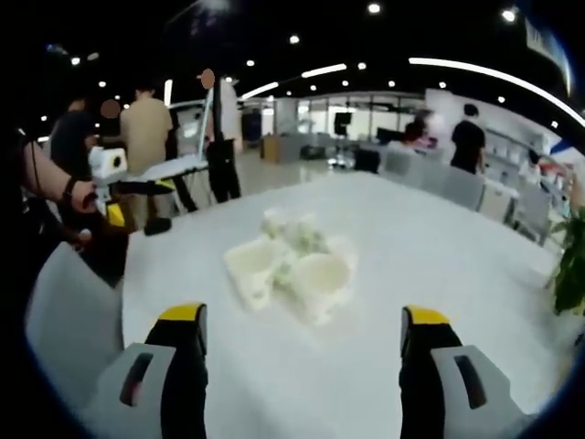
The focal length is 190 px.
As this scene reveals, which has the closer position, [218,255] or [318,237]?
[318,237]

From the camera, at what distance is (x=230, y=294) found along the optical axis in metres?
0.289

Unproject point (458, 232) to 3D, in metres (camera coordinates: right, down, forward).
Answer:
(0.504, 0.033, 0.476)

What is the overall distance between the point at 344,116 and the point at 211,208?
4367mm

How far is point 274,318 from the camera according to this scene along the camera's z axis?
25.5 centimetres

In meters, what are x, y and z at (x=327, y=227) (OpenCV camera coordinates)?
(0.066, 0.012, 0.499)

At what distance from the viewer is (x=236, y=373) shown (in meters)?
0.171

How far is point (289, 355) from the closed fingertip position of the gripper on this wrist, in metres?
0.138

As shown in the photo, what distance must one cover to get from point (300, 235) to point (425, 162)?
907 millimetres

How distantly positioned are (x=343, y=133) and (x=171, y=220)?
4.559 m

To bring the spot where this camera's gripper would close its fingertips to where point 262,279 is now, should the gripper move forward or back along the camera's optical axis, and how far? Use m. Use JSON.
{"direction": "forward", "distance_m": 0.110}

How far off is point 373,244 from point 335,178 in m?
0.568

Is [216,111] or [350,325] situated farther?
[216,111]

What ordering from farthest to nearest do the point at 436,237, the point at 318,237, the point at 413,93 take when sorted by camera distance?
the point at 413,93, the point at 436,237, the point at 318,237

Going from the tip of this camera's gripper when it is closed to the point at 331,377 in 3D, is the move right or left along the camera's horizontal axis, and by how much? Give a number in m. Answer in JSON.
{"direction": "right", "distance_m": 0.023}

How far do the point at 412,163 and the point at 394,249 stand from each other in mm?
747

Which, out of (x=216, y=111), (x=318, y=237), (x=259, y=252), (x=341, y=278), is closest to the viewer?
(x=341, y=278)

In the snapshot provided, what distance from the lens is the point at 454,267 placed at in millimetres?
337

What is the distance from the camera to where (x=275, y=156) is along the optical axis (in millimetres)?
4896

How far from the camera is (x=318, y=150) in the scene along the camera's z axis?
16.796 ft

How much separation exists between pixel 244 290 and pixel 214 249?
0.199 m

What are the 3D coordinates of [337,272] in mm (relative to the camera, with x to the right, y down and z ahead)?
(46, 65, 244)

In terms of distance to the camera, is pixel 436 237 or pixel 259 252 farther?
pixel 436 237

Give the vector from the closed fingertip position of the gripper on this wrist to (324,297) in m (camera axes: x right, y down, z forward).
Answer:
(0.014, 0.031, 0.082)

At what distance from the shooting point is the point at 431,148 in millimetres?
2191

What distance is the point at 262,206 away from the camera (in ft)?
2.015

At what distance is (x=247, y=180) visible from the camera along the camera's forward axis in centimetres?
361.0
